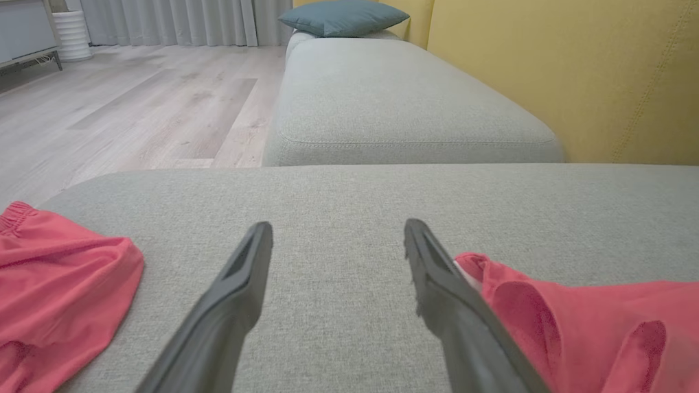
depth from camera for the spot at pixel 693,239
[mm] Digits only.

292

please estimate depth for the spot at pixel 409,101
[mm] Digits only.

672

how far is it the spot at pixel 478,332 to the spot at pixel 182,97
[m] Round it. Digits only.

2.13

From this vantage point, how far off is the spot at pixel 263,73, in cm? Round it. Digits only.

241

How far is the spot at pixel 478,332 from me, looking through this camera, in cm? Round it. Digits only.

7

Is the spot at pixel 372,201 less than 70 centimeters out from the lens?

Yes.

